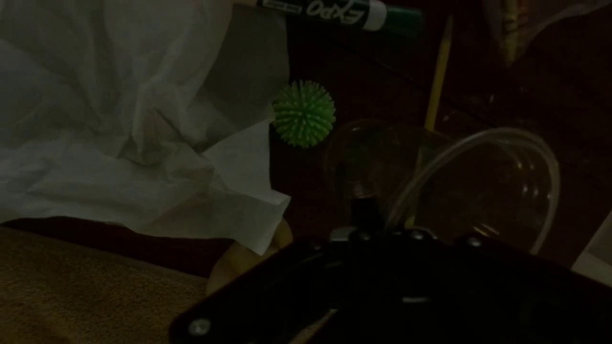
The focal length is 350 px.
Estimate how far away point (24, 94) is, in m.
0.18
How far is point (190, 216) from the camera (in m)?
0.23
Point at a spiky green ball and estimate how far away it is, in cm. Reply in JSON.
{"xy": [304, 113], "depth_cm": 19.9}
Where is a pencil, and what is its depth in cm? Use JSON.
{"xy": [438, 76], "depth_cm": 24.1}
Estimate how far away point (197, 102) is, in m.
0.18
